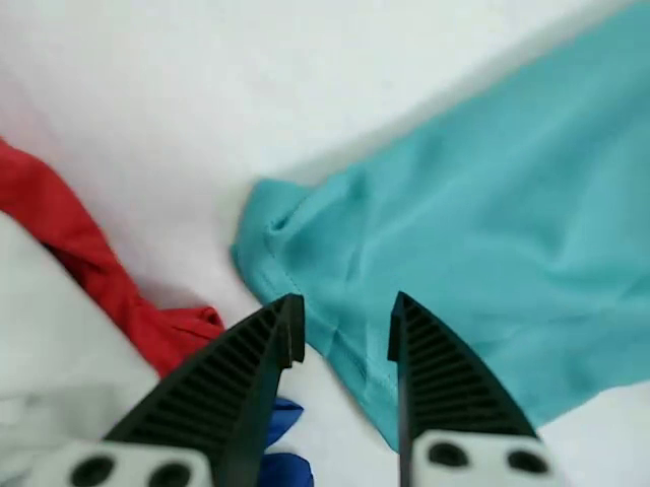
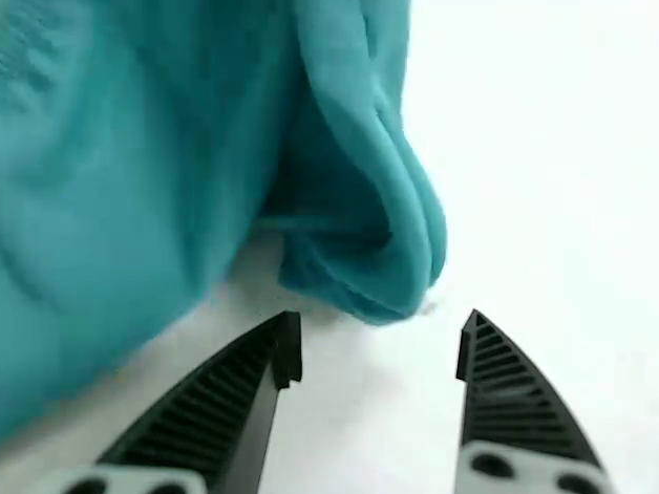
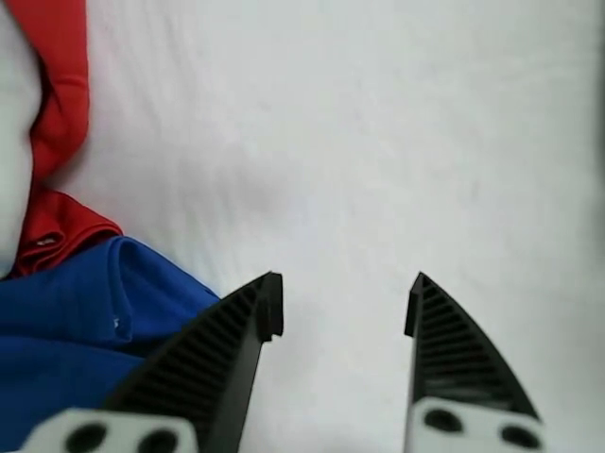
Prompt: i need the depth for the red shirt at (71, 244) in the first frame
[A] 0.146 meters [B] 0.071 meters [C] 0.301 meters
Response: [A] 0.146 meters

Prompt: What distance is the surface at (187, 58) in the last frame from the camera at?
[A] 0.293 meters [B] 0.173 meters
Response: [B] 0.173 meters

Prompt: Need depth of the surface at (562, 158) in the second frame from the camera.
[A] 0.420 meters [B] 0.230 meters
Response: [B] 0.230 meters

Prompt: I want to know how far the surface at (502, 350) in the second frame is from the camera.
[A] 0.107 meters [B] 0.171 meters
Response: [A] 0.107 meters

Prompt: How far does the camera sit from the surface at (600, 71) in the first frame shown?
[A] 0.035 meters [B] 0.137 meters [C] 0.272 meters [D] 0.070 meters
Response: [B] 0.137 meters

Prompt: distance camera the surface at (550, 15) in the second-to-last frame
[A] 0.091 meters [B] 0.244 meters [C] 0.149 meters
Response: [B] 0.244 meters

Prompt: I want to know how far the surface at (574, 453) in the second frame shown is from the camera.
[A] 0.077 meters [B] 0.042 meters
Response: [A] 0.077 meters

